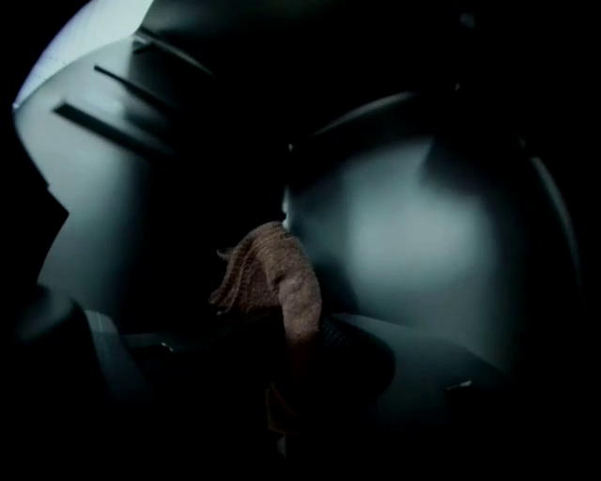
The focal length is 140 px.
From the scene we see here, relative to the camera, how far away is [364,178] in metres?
0.127

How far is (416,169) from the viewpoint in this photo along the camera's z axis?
99mm

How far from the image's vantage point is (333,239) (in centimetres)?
13.0

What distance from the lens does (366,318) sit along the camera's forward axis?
107 millimetres

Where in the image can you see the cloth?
[273, 273]

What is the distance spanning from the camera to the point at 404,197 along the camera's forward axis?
0.102 metres

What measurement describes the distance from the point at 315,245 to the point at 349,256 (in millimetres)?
36

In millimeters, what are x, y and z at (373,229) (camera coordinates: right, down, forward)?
(61, -7, 112)

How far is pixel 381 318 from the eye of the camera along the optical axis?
10.2cm

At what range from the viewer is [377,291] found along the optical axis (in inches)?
3.80

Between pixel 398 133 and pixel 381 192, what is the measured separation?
0.079 m

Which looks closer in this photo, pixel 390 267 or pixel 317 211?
pixel 390 267

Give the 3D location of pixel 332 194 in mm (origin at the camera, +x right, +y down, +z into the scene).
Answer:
(34, -45, 143)

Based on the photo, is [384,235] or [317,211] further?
[317,211]

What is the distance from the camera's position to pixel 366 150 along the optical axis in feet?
0.437

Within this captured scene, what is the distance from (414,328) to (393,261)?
0.167ft

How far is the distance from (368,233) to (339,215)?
0.034 m
